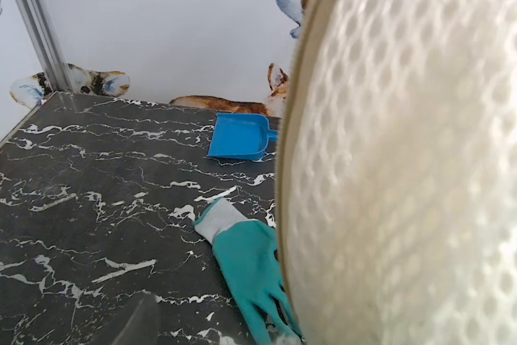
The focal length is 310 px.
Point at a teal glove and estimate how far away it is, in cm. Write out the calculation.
Location: (240, 237)
Opposite edges: (218, 198), (291, 336)
Apparent span = √((291 − 218)² + (336 − 198)²) = 156 px
Actual span ≈ 21.0 cm
Distance = focal length × actual span / apparent span = 310 × 21.0 / 156 = 41.7 cm
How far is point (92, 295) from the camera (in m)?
0.396
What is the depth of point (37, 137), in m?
0.586
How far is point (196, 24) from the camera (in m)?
0.644
